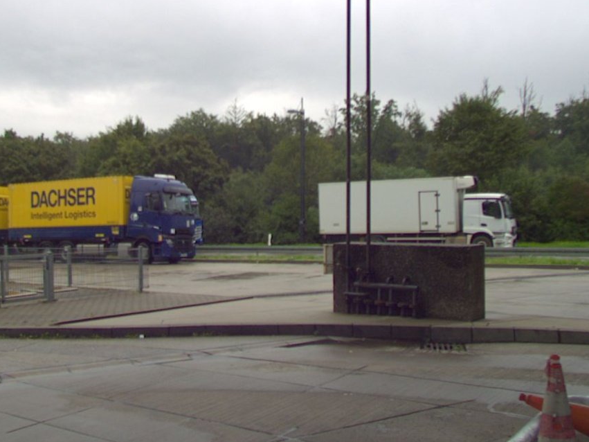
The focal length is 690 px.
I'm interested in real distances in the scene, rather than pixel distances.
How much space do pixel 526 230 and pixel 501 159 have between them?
4967 mm

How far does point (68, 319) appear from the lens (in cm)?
1019

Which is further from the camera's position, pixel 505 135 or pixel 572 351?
pixel 505 135

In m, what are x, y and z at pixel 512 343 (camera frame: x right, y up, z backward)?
(2.71, -1.50, -9.18)

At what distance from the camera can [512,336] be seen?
931 cm

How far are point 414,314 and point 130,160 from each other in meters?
44.3

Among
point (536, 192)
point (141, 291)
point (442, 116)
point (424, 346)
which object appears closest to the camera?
point (424, 346)

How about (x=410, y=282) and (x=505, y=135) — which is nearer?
(x=410, y=282)

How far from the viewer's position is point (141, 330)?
9339 mm

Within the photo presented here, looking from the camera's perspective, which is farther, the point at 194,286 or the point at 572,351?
the point at 194,286

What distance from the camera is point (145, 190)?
3034 centimetres

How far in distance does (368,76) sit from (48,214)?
26121 mm

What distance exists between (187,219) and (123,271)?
17.6 metres

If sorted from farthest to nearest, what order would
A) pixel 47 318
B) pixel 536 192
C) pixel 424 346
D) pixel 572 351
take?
pixel 536 192 > pixel 47 318 > pixel 424 346 > pixel 572 351

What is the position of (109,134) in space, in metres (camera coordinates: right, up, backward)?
(-15.35, 7.02, -55.98)

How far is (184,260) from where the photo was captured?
101ft

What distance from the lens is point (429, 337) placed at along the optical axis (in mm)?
9468

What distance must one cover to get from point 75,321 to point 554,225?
38.5 meters

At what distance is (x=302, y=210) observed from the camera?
44.8 m

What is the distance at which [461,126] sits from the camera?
1824 inches

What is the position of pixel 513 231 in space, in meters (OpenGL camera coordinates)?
(10.69, -0.52, -36.11)

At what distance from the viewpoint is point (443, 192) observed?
3701 centimetres

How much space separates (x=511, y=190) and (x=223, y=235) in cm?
1954
